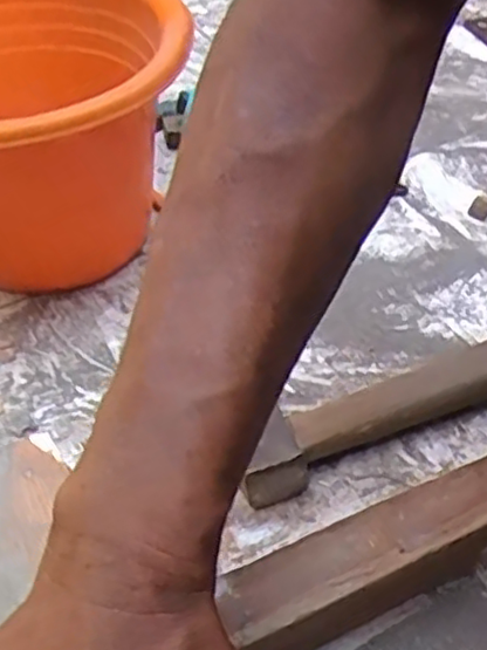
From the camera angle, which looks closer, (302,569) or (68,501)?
(68,501)

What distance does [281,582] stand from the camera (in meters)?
0.33

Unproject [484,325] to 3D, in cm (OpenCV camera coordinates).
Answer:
(17.6, 0.1, 53.5)

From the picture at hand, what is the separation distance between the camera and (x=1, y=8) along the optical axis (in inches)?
23.72

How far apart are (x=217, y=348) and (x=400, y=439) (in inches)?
10.07

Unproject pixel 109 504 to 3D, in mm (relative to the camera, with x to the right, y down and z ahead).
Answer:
(-41, 56, 225)

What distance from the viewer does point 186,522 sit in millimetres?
221

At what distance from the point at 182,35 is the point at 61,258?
0.579 ft

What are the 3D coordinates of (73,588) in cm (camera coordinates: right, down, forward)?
(-5.2, 8.0, 21.8)

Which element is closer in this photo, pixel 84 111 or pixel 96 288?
pixel 84 111

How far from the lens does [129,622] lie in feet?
0.69

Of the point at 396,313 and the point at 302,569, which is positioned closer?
the point at 302,569

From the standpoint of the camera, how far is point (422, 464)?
1.473ft

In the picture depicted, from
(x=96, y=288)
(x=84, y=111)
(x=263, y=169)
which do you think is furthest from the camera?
(x=96, y=288)

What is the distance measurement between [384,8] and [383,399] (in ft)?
0.81

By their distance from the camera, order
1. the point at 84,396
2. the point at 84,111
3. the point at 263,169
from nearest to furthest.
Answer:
the point at 263,169 < the point at 84,111 < the point at 84,396

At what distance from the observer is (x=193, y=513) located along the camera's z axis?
22.3cm

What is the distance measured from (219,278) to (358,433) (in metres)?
0.23

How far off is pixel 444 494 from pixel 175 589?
190mm

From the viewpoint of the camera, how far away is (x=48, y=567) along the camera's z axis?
23.0 cm

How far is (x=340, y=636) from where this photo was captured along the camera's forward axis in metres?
0.37

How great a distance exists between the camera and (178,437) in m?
0.23

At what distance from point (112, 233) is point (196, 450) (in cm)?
36.8
